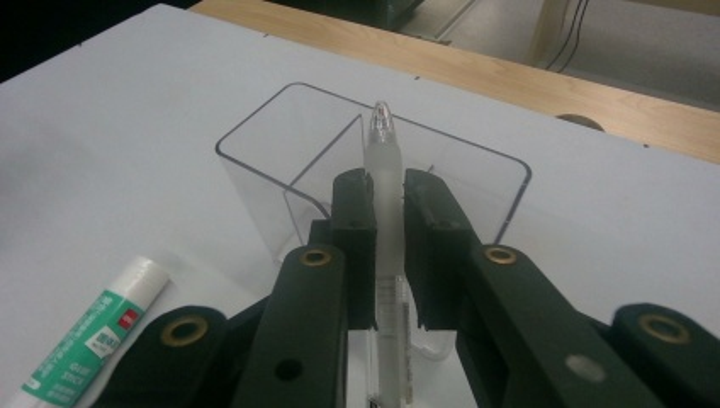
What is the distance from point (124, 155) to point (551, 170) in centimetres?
35.6

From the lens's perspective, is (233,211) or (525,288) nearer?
(525,288)

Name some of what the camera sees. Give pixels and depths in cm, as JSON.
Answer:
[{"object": "pen", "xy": [386, 182], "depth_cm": 10.0}]

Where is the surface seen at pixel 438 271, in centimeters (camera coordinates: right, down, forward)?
(1.7, 1.4, 7.9)

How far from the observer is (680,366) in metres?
0.051

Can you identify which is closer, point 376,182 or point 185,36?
point 376,182

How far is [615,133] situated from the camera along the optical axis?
33.2 cm

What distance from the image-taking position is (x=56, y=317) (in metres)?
0.230

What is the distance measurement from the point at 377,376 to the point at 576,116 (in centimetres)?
35.4

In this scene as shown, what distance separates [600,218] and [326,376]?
268 mm

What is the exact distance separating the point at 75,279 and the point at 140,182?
88 millimetres

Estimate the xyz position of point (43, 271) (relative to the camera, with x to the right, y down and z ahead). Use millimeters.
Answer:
(-217, 46, 252)

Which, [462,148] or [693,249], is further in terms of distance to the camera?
[693,249]

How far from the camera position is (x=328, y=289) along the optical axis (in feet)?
0.213

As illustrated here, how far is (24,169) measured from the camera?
318mm

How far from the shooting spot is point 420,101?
0.345 metres

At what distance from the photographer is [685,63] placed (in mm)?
1464

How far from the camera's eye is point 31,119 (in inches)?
14.28
